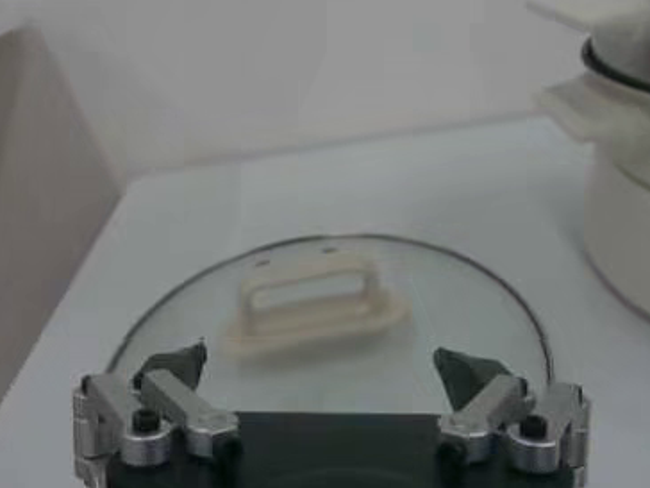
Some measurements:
Input: how far away is the surface at (361,383) from the camera in this shot
Output: 14.5 inches.
Input: For the surface at (404,222) and the surface at (281,397), whose distance to the camera is larger?
Output: The surface at (404,222).
Input: From the camera, how far is the surface at (168,222)?
Output: 23.1 inches.
